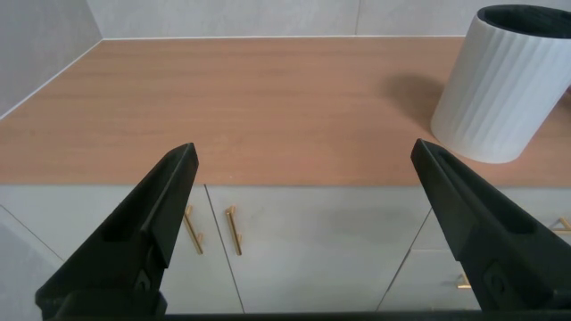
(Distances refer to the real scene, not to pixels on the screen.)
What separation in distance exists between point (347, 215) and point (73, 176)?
0.419 meters

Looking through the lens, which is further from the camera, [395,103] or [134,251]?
[395,103]

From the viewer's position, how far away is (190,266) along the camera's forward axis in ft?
2.043

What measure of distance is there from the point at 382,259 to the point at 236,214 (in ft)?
1.106

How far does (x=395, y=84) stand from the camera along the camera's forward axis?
1.926ft

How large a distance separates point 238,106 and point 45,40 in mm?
474

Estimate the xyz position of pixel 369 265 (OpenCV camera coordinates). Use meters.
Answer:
(0.186, 0.220, 0.626)

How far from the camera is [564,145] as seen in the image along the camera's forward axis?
44.3cm

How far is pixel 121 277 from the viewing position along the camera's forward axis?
69mm

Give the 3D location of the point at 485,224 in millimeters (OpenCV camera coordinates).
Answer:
(58, 17, 82)

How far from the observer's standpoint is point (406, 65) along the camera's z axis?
0.650m

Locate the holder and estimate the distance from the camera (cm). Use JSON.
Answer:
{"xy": [504, 84], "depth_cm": 34.5}

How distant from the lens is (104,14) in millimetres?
759

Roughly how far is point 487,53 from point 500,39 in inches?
0.81

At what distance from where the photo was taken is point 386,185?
395 mm

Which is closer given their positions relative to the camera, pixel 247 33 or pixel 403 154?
pixel 403 154

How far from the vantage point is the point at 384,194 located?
43.4 centimetres

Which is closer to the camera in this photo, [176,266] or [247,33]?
[176,266]
